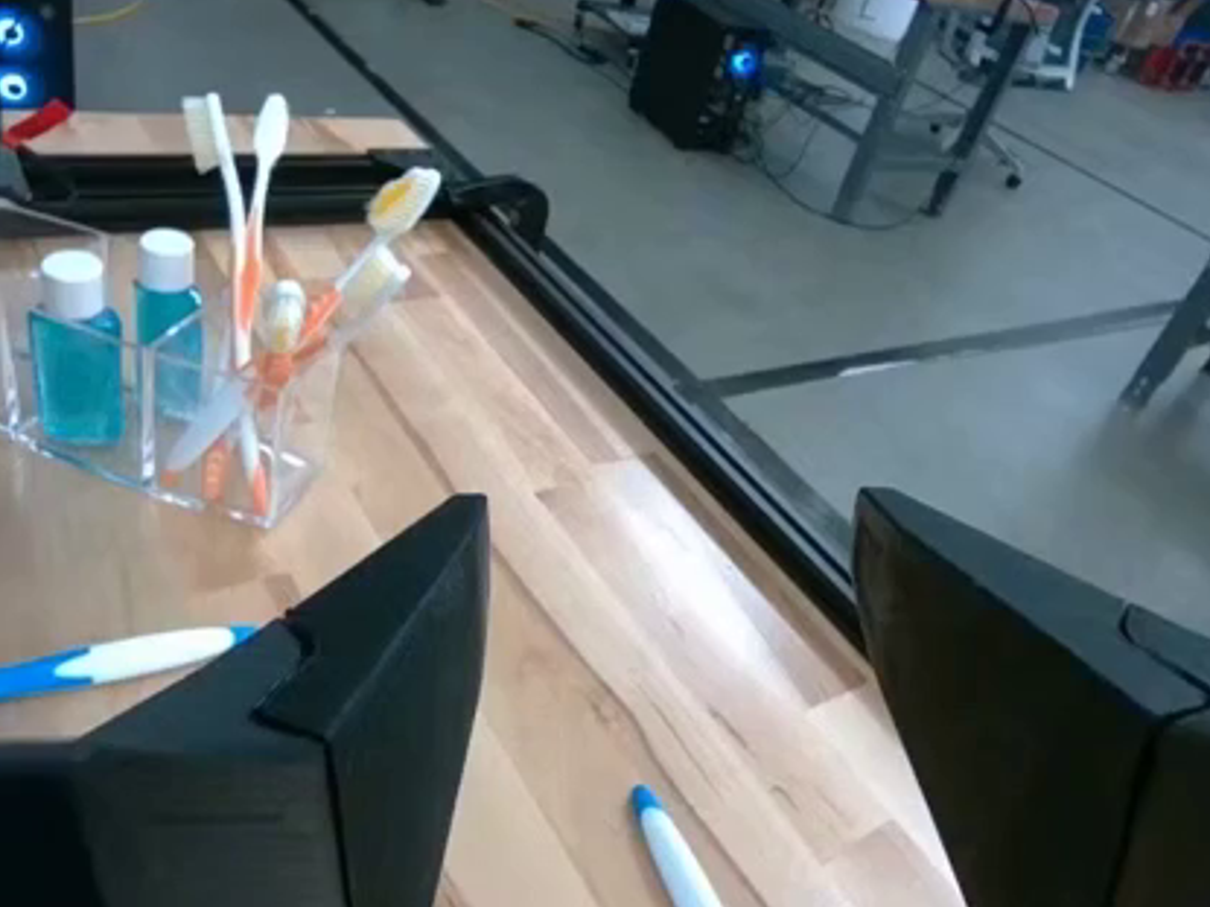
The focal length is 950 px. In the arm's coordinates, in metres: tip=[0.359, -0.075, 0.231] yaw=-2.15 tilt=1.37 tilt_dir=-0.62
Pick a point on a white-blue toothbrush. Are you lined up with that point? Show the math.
White-blue toothbrush: pixel (109, 663)
Where the gripper would land if lowered vertically: below the image
Gap right in the image ≈ -0.142 m
Gap up in the image ≈ 0.150 m
Image right, in the arm's axes = (cos(yaw), sin(yaw)) = (cos(-2.15), sin(-2.15)) = (-0.547, -0.837)
Image up, in the arm's axes = (-sin(yaw), cos(yaw)) = (0.837, -0.547)
Move = gap right × image right + gap up × image up = -0.142 × (-0.547, -0.837) + 0.150 × (0.837, -0.547) = (0.203, 0.037) m
Goal = tip + move = (0.359, -0.075) + (0.203, 0.037) = (0.562, -0.038) m
Distance to move = √(0.203² + 0.037²) = 0.206 m
Lined up (within 0.02 m)? 0.206 ≥ 0.02, so no
